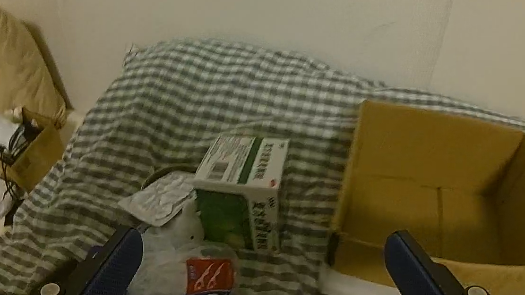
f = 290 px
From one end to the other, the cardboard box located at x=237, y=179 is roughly 0.110 m.
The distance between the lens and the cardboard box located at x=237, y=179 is 0.242 m.
